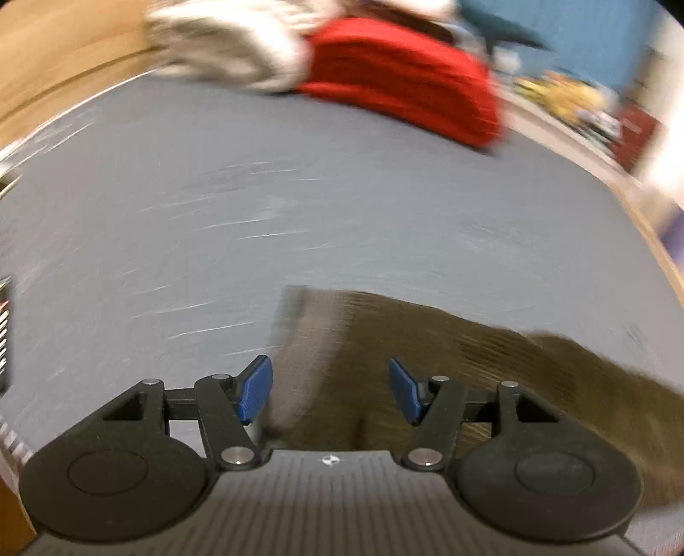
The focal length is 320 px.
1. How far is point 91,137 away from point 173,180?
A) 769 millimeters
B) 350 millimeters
B)
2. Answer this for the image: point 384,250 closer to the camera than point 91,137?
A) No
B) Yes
B)
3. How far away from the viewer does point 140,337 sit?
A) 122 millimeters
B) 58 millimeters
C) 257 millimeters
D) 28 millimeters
C)
